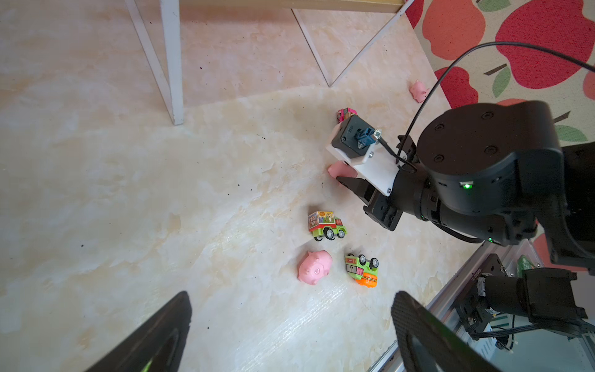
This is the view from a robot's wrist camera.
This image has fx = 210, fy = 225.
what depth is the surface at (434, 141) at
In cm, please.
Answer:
16.0 centimeters
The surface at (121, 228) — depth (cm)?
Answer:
22.0 centimeters
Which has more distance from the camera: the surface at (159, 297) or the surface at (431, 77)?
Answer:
the surface at (431, 77)
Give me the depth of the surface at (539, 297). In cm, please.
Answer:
34.1 centimeters
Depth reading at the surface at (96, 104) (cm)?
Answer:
23.9 centimeters
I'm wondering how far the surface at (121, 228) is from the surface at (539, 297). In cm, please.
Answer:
61.0 centimeters
